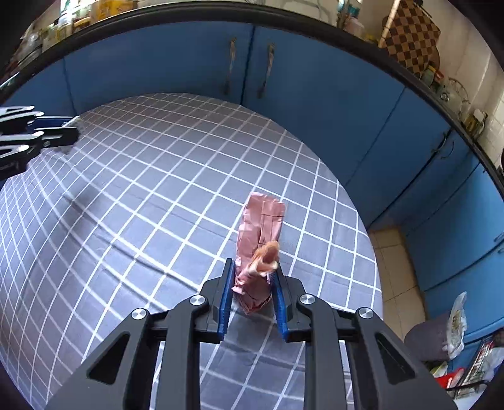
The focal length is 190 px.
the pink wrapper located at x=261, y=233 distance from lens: 13 cm
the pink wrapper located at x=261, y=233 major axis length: 8 cm
